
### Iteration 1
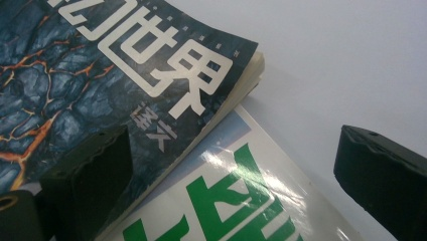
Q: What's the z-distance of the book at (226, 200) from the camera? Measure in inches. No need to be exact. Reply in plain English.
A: The picture puts the book at (226, 200) at a depth of 4 inches.
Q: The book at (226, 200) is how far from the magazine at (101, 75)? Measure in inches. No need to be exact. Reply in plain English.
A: The distance of the magazine at (101, 75) from the book at (226, 200) is about 4 inches.
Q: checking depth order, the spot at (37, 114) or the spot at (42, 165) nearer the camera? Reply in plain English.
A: Of the spot at (42, 165) and the spot at (37, 114), the one nearer the lens is the spot at (42, 165).
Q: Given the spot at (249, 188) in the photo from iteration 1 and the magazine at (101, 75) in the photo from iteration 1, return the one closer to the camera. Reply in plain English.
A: For the spot at (249, 188) in the photo from iteration 1 versus the magazine at (101, 75) in the photo from iteration 1, closer to the camera is the spot at (249, 188) in the photo from iteration 1.

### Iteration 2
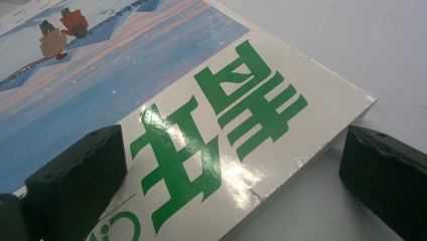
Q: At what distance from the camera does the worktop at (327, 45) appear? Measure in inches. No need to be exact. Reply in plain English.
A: The distance from the camera to the worktop at (327, 45) comes out to 5 inches.
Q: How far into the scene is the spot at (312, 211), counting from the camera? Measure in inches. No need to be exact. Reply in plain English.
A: Looking through the camera, the spot at (312, 211) is about 3 inches away.
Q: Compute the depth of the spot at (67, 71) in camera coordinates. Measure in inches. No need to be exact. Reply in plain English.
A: Looking through the camera, the spot at (67, 71) is about 5 inches away.

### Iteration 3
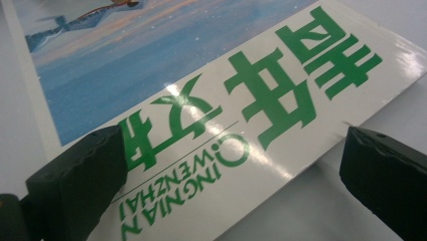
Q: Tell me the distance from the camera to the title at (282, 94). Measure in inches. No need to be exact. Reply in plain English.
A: By my estimate, the title at (282, 94) is 4 inches from the camera.
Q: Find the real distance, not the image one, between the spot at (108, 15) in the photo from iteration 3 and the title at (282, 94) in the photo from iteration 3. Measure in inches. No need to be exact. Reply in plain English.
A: The Euclidean distance from the spot at (108, 15) in the photo from iteration 3 to the title at (282, 94) in the photo from iteration 3 measures 5 inches.
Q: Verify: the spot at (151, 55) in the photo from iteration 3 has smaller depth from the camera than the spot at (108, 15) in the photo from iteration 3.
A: yes
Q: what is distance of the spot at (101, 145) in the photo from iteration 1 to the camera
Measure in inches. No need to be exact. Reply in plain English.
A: The distance from the camera to the spot at (101, 145) in the photo from iteration 1 is 3 inches.
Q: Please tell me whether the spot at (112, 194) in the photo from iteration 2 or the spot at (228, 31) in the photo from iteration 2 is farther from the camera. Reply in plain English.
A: Comparing how far the spot at (112, 194) in the photo from iteration 2 and the spot at (228, 31) in the photo from iteration 2 are from the camera, the farther is the spot at (228, 31) in the photo from iteration 2.
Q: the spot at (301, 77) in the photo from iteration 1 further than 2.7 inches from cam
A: yes
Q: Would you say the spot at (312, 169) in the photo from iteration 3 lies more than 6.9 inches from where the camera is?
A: no
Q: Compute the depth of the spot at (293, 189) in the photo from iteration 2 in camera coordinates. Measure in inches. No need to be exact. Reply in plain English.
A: The depth of the spot at (293, 189) in the photo from iteration 2 is 4 inches.
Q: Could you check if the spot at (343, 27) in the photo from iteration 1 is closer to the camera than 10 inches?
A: yes
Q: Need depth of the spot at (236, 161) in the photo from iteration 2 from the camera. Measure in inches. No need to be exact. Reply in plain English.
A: The camera sees the spot at (236, 161) in the photo from iteration 2 at a depth of 3 inches.
